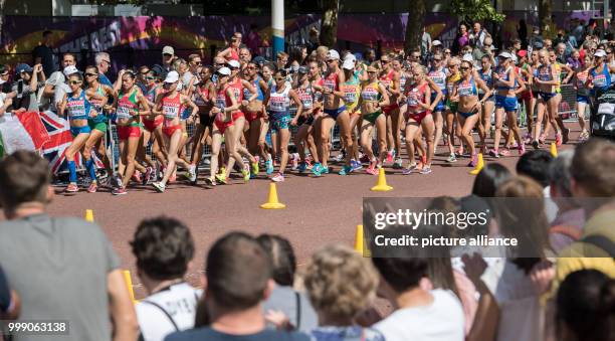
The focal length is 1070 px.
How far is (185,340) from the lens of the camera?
4.12 meters

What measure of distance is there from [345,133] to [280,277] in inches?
504

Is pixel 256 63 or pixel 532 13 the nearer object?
pixel 256 63

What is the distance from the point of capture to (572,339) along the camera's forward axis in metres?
4.07

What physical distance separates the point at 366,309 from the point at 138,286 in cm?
569

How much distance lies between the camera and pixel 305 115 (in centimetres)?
1797

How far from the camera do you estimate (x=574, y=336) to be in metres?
4.06

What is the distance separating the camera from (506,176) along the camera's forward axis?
19.3 feet

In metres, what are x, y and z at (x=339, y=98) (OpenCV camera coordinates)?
(0.52, -1.19, 17.66)

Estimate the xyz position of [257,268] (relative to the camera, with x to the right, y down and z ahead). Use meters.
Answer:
(-0.20, 0.38, 4.21)

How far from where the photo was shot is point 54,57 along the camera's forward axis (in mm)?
25203

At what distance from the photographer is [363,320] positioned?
16.2 feet

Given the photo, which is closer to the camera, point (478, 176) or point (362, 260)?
point (362, 260)

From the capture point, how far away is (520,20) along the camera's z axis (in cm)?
3928

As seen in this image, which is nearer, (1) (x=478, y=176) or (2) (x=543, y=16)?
(1) (x=478, y=176)

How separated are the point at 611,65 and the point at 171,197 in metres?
10.0

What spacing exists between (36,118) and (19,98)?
1647 mm

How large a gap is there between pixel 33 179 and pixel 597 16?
44.9m

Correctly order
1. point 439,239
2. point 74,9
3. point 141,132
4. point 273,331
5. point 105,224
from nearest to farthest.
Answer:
point 273,331 < point 439,239 < point 105,224 < point 141,132 < point 74,9

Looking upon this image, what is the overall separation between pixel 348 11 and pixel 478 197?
1708 inches

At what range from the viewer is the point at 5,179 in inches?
186

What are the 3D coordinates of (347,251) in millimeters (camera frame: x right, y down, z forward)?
(166, 340, 4469)

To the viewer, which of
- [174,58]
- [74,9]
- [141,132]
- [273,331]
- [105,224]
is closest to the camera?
[273,331]
